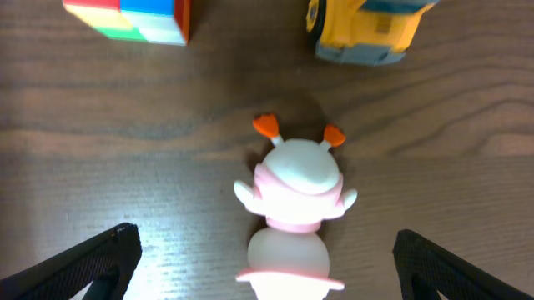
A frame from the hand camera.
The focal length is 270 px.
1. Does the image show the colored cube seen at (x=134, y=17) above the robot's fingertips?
Yes.
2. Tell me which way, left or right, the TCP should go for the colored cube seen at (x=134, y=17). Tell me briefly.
It's left for the colored cube seen at (x=134, y=17).
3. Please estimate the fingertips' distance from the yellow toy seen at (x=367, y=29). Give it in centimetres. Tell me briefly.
About 13cm straight-line.
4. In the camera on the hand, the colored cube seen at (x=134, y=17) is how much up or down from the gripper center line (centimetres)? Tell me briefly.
A correction of 7cm up.
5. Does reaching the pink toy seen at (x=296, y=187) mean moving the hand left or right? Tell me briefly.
right
